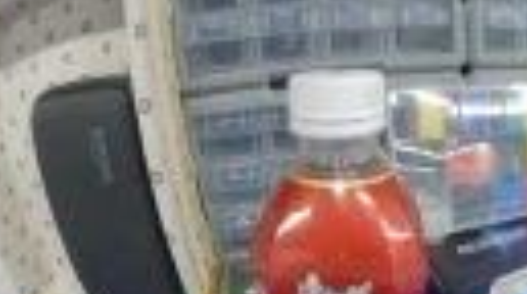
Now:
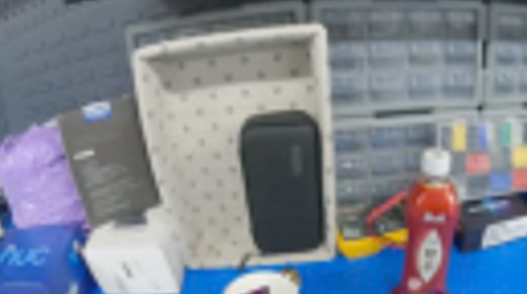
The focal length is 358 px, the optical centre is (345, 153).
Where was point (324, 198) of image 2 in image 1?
[164, 229]
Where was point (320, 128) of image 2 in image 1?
[133, 91]
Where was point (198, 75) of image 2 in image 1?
[21, 40]
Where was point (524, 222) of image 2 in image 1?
out of view
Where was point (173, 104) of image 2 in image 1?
out of view
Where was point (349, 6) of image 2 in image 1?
out of view
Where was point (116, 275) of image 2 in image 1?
out of view
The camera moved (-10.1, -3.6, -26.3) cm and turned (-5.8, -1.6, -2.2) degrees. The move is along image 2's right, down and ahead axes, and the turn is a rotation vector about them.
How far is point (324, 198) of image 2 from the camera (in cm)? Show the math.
Match in image 1: (164, 229)
Lens distortion: too large to triangulate
Estimated depth ≈ 51.3 cm
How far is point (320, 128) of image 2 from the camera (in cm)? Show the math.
Match in image 1: (133, 91)
Lens distortion: too large to triangulate
Estimated depth ≈ 47.5 cm
